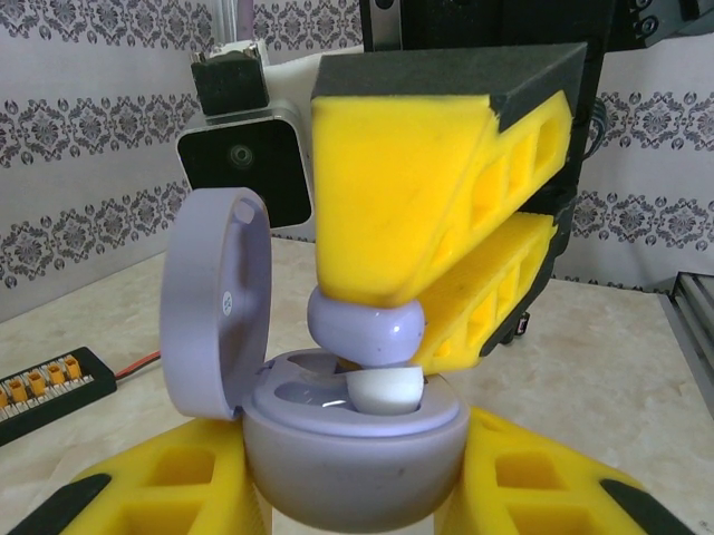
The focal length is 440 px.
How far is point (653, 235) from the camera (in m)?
0.608
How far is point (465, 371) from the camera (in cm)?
41.1
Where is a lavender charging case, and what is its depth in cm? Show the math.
Pixel: (346, 470)
Endpoints: (167, 254), (429, 513)
Size in pixels = √((429 - 167)² + (513 - 254)²) = 368 px
True size ≈ 5.4 cm
Depth = focal length · true size / size in pixels = 440 · 5.4 / 368 = 6.5 cm
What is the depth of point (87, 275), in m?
0.596
